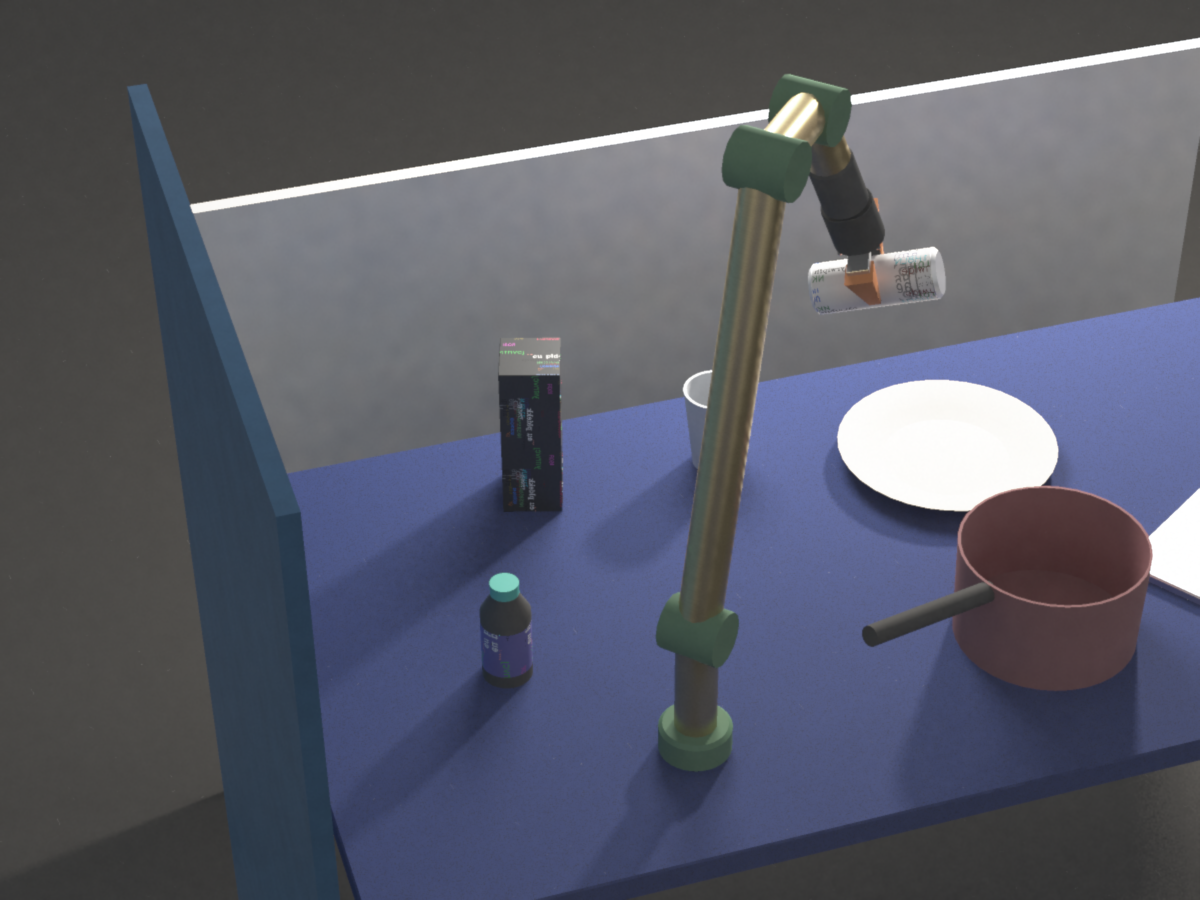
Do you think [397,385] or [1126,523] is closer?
[1126,523]

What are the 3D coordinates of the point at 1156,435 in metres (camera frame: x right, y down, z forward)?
(0.653, -0.017, 2.897)

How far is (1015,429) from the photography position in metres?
2.889

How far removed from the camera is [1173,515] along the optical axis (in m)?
2.756

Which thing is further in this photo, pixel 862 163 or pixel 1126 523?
pixel 862 163

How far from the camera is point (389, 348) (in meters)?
3.072

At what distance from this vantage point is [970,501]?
2778 millimetres

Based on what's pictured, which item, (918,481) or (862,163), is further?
(862,163)

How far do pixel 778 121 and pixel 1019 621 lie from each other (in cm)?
59.9

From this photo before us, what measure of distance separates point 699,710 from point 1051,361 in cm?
83.7

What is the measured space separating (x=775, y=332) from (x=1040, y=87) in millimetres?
463

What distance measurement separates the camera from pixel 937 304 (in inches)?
130.10

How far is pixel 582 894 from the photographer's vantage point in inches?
91.73

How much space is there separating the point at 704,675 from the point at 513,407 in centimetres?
45.2

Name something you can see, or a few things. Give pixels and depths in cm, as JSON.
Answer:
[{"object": "bottle", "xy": [506, 634], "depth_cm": 250.8}, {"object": "can", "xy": [892, 280], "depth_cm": 251.4}]

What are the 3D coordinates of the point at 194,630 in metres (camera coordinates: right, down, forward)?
(-0.609, 0.271, 3.709)

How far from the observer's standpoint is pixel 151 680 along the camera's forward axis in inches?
142.52

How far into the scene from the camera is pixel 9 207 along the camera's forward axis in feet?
15.420
